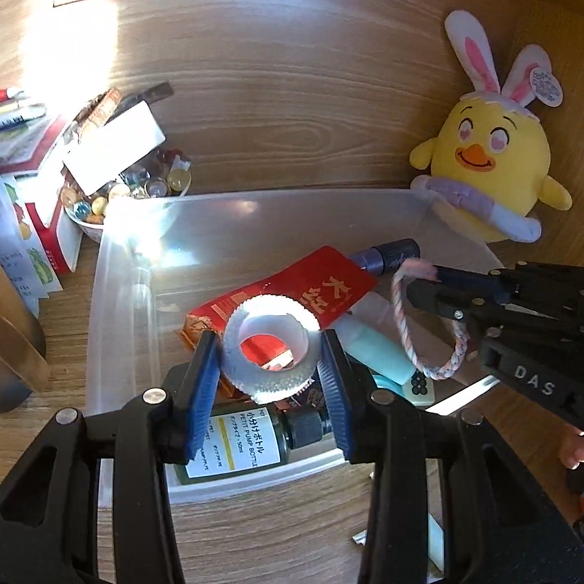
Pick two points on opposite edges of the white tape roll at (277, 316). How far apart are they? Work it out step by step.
Physical size ≈ 4.2 cm
Edges: (271, 295), (271, 402)
Apparent size = 402 − 295 = 107 px
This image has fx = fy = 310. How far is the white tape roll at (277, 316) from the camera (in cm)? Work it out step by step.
Distance from the camera = focal length × physical size / apparent size = 310 × 4.2 / 107 = 12.2 cm
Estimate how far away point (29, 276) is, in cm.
17.3
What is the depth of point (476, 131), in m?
0.251
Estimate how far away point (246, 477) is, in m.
0.082
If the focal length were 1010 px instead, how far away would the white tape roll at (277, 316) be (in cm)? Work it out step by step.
Distance from the camera = focal length × physical size / apparent size = 1010 × 4.2 / 107 = 39.6 cm
